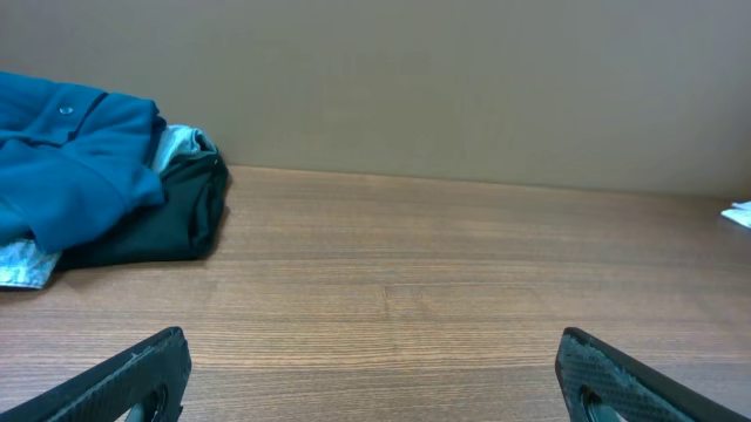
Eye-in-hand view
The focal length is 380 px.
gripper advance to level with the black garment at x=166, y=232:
24.8 cm
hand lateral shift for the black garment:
20.2 cm to the left
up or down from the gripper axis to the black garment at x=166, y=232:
down
